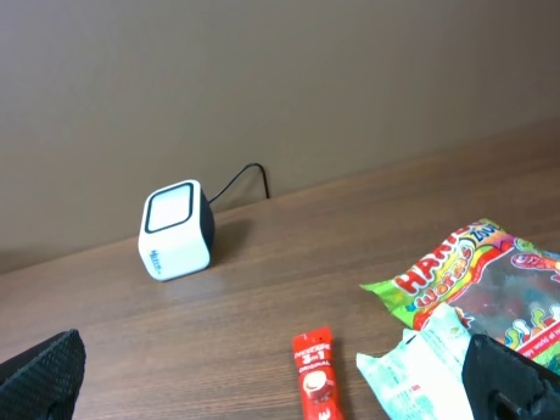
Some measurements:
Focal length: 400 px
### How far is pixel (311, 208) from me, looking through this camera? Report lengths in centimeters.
57.0 cm, roughly.

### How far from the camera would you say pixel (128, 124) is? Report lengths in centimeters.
The camera is 61.2 cm from pixel (128, 124).

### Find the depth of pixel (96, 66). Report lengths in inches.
Roughly 22.4 in from the viewpoint.

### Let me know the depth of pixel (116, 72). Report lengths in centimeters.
It's roughly 57.2 cm from the lens.

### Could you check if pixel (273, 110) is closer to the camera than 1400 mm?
yes

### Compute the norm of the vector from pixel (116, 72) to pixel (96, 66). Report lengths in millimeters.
It's about 29 mm.

